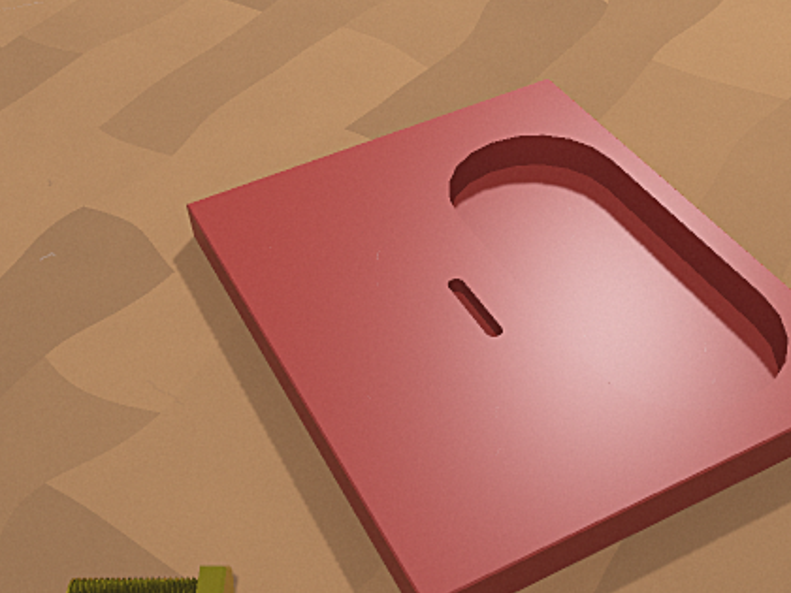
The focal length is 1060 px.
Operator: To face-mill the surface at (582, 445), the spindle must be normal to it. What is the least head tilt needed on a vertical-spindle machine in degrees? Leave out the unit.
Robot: 0
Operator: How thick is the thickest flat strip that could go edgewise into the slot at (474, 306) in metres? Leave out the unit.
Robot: 0.005
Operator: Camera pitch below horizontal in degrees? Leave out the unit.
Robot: 45
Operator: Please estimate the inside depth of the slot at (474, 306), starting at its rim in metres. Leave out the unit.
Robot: 0.005
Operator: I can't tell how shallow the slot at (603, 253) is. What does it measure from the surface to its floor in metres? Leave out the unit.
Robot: 0.011
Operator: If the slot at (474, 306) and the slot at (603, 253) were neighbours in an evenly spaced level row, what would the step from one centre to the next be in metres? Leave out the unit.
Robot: 0.040
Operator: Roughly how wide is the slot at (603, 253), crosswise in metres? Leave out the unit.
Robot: 0.052
